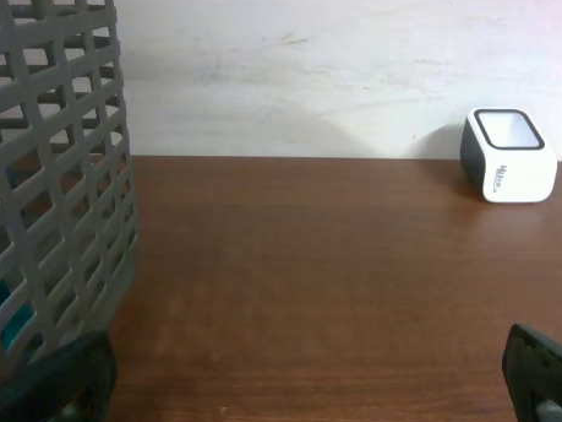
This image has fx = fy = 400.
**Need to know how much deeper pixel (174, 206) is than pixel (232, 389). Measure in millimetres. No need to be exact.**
About 229 millimeters

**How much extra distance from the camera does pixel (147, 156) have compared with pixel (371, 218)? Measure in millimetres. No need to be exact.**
About 188 millimeters

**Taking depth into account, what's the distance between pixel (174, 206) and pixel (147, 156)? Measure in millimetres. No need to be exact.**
About 183 millimeters

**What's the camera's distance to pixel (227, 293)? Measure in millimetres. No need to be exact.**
About 369 millimeters

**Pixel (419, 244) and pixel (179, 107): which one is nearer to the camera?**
Pixel (419, 244)

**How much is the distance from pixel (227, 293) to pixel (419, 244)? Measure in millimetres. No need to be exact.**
About 208 millimeters

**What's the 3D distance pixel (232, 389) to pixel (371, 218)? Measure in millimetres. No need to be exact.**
About 260 millimeters

